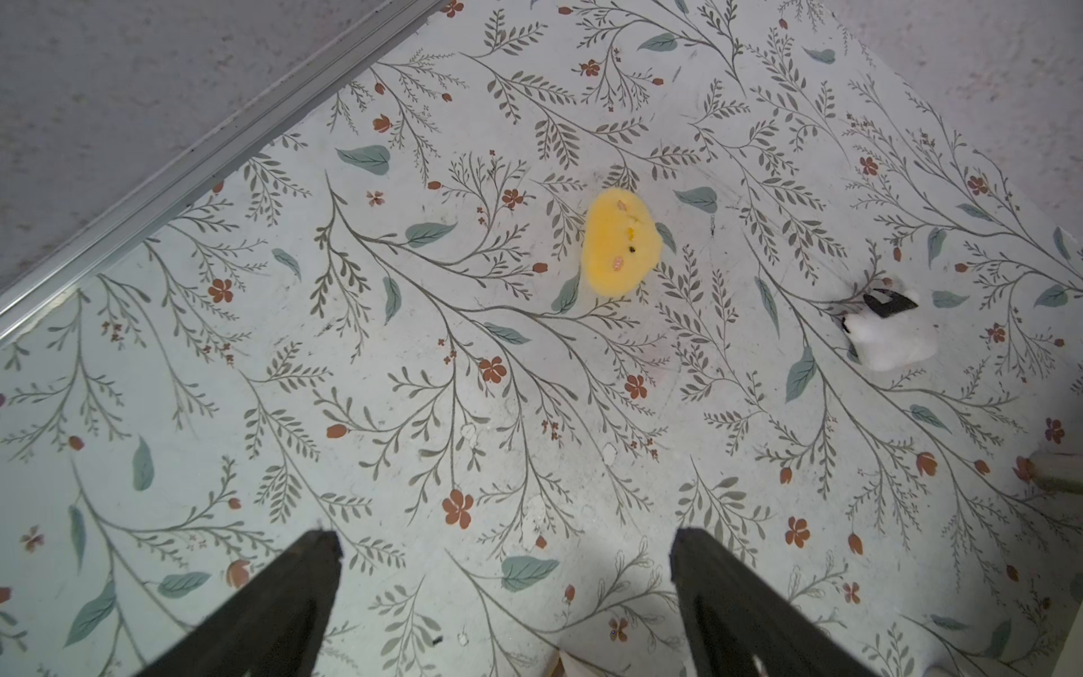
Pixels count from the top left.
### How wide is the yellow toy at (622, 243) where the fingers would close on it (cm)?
4.6 centimeters.

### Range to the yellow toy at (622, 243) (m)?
0.220 meters.

